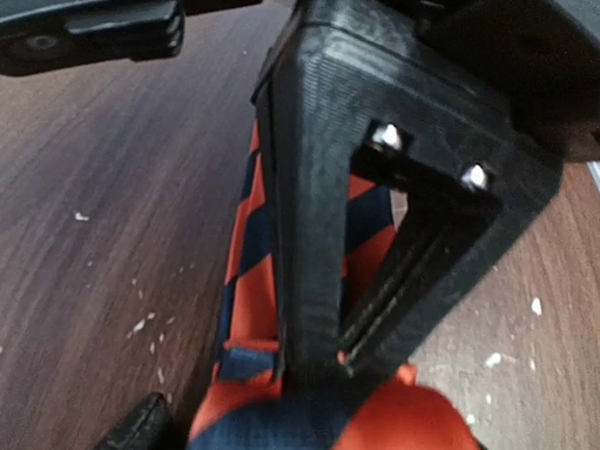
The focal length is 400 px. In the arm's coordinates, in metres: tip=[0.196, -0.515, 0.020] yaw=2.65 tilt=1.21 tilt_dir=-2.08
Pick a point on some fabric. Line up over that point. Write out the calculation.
Fabric: at (358, 418)
Going straight down, the gripper lands at: (290, 418)
Error right in the image ≈ 0.008 m
Error up in the image ≈ -0.011 m
Image right, in the arm's axes = (cos(yaw), sin(yaw)) = (cos(2.65), sin(2.65)) = (-0.882, 0.472)
Image up, in the arm's axes = (-sin(yaw), cos(yaw)) = (-0.472, -0.882)
Move = error right × image right + error up × image up = 0.008 × (-0.882, 0.472) + (-0.011) × (-0.472, -0.882) = (-0.002, 0.013) m
Goal = tip + move = (0.196, -0.515) + (-0.002, 0.013) = (0.194, -0.502) m
Length of the move = √((-0.002)² + 0.013²) = 0.013 m
Already lined up (within 0.02 m)? 0.013 < 0.02, so yes
